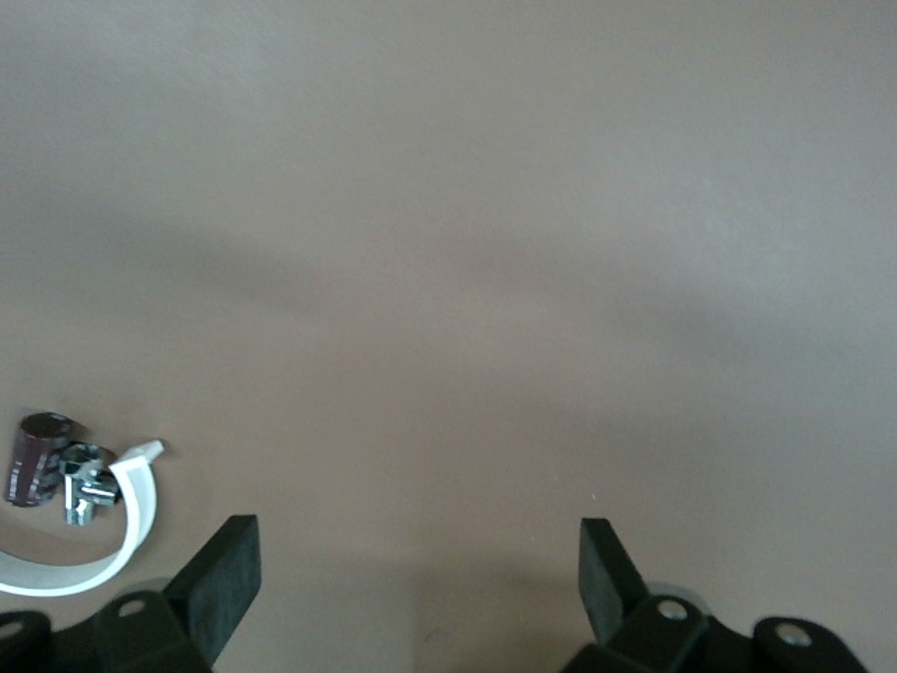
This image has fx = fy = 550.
Along the approach axis only, how far from the fingertips to the white curved clip located at (x=138, y=509) (millimeters)?
209 mm.

What side-to-side motion aligns the claw with the white curved clip located at (x=138, y=509) (millimeters)?
Left: 212 mm.

